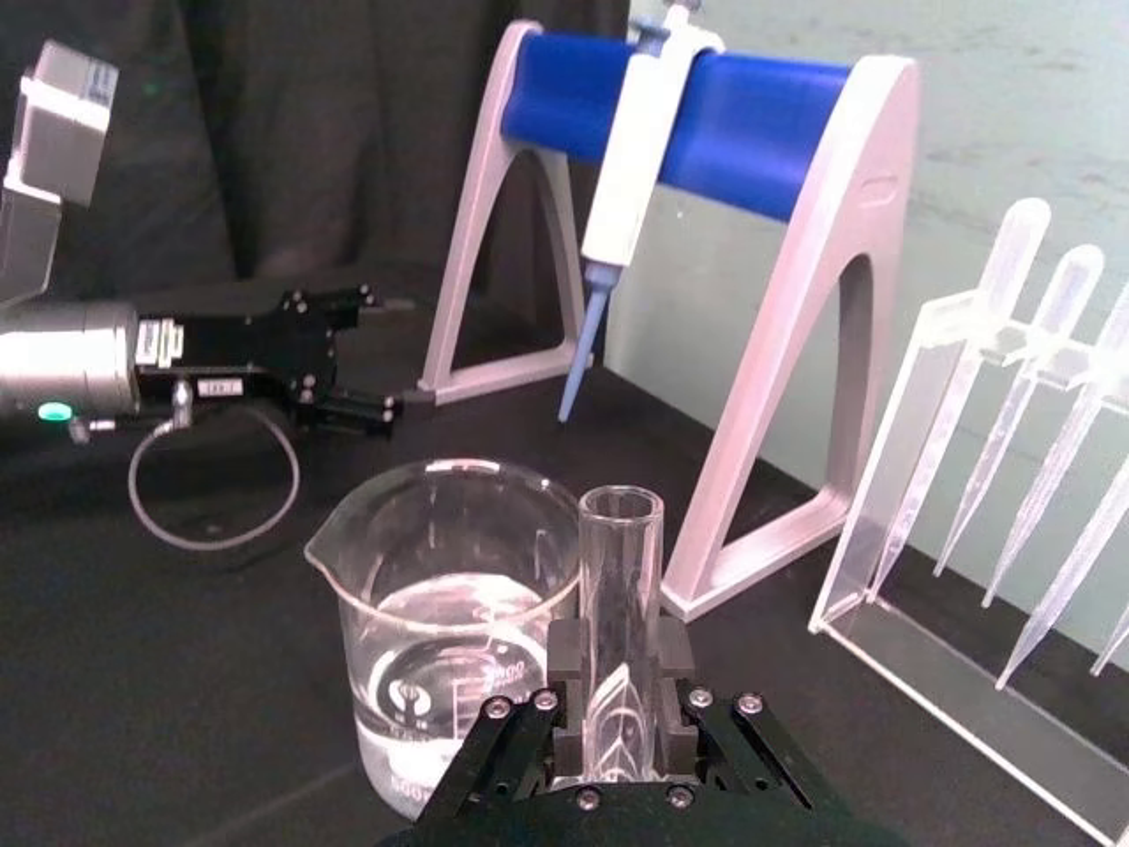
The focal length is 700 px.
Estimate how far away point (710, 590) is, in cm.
38.7
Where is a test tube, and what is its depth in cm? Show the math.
Pixel: (628, 622)
Endpoints: (590, 633), (655, 633)
Size in pixels = 655 - 590 = 65 px
Physical size ~ 1.3 cm
Depth = focal length * physical size / size in pixels = 700 * 1.3 / 65 = 14.0 cm
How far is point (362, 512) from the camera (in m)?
0.26
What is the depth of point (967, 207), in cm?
63.7
